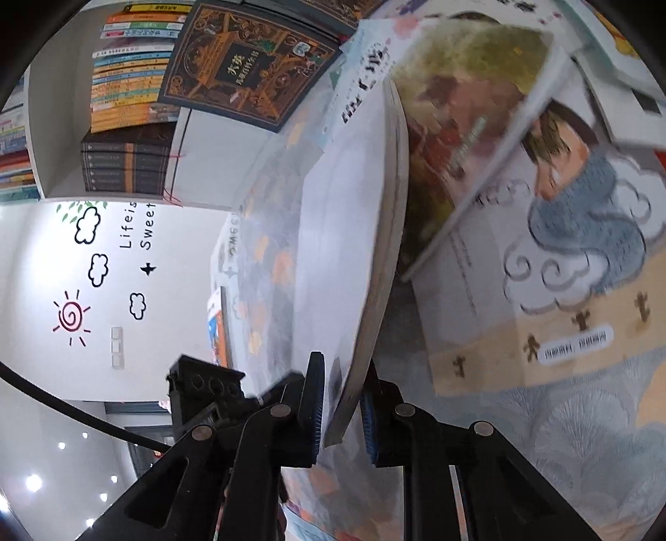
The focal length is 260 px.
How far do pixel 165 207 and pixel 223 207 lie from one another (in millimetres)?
1424

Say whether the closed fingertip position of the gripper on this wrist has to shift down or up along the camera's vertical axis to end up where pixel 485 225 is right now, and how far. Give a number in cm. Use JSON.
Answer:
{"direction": "up", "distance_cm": 7.3}

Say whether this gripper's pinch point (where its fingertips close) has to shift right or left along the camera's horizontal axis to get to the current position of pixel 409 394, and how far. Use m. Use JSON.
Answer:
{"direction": "right", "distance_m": 0.048}

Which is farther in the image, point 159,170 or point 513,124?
point 159,170

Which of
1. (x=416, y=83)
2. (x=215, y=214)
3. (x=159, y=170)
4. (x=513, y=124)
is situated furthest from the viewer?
(x=215, y=214)

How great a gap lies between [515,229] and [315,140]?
252 mm

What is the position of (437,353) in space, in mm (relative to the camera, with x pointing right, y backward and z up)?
(61, -143, -36)

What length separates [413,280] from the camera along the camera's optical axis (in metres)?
0.16

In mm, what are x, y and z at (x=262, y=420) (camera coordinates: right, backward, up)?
(-23, -73, -41)

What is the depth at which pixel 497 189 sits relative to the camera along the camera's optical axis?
0.11 meters

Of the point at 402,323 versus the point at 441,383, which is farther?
the point at 402,323

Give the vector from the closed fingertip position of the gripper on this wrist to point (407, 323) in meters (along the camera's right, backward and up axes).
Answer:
(0.046, -0.033, 0.017)

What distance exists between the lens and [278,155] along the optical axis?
1.194 ft

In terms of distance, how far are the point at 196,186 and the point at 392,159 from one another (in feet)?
1.84

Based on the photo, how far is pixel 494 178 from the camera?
0.10 meters

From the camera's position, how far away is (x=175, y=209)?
5.226 feet

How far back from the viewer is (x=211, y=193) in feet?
1.79

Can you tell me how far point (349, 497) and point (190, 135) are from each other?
619 millimetres

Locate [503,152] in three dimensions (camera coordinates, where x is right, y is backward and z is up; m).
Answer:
(0.082, -0.092, 0.070)

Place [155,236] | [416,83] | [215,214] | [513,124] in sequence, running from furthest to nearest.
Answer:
[215,214], [155,236], [416,83], [513,124]

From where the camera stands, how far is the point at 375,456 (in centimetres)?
6.9

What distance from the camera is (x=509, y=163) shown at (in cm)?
9.6

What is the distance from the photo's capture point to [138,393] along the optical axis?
3.630 feet

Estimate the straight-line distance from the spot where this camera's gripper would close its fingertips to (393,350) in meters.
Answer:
0.06

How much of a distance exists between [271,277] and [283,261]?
42 millimetres

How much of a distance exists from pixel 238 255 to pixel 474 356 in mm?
470

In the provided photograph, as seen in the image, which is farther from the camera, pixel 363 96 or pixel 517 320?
pixel 363 96
